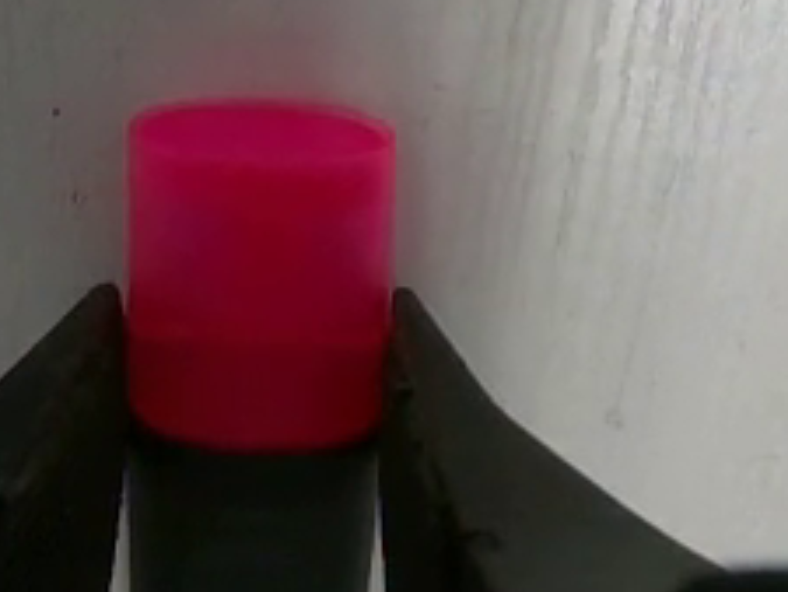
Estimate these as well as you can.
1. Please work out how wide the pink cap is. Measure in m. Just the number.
0.025
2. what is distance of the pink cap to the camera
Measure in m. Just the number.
0.128
